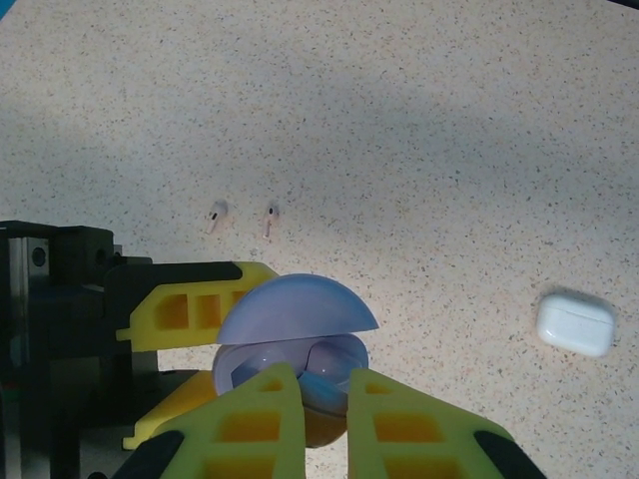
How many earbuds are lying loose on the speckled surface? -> There are two earbuds lying on the surface.
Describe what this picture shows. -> Yellow and black gripper fingers hold an open, rounded pale purple case above a speckled light surface, where some small earbuds and a closed white case are lying.
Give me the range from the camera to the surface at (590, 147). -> About 385 mm.
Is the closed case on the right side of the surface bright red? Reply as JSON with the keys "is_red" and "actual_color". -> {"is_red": false, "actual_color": "white"}
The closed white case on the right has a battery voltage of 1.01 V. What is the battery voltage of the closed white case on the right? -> The battery voltage of the closed white case is 1.01 V.
